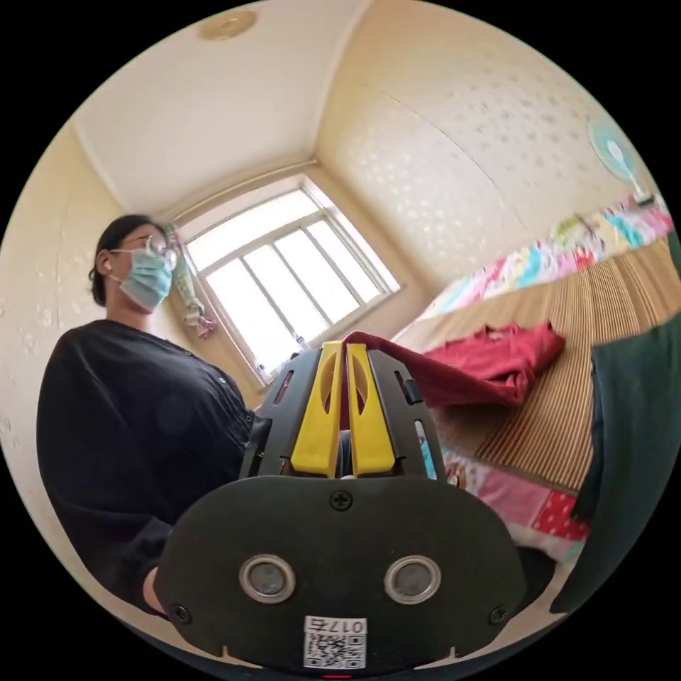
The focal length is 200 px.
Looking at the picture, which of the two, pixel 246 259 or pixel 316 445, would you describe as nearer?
pixel 316 445

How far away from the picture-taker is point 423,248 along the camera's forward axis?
6.707 ft

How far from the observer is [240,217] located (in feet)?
7.281

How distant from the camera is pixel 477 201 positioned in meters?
1.176

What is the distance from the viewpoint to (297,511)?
4.1 cm

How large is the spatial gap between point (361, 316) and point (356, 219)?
1.377 m

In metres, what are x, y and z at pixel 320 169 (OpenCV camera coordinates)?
(-0.317, -2.747, 2.315)

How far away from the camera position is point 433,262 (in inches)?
81.14

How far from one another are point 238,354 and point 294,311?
794 millimetres

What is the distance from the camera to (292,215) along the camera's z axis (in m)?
2.386

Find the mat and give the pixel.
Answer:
(604, 305)

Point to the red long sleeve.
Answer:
[490, 362]

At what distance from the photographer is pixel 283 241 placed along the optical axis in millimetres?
2331

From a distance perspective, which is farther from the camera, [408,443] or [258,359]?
[258,359]

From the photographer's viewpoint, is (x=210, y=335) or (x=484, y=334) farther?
(x=210, y=335)

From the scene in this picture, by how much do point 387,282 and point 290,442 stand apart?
2595mm

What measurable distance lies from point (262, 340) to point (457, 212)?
7.842 ft

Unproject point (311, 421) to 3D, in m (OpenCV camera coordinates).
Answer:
(-0.011, 0.028, 0.073)

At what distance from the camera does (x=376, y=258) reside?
2.363m
